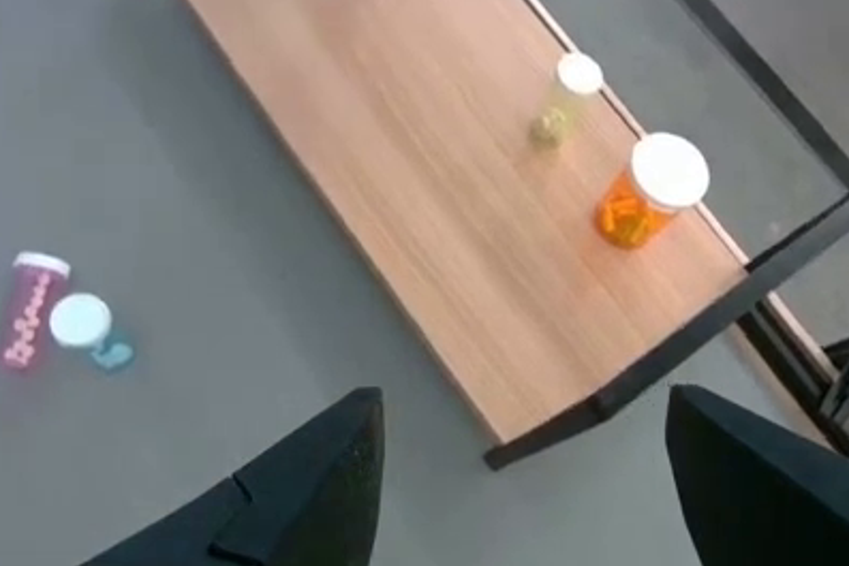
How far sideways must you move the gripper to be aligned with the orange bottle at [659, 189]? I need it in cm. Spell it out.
right eight centimetres

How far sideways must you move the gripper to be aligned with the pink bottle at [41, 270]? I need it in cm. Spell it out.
left twenty-five centimetres

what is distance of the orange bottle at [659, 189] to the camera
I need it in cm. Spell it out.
thirty-seven centimetres

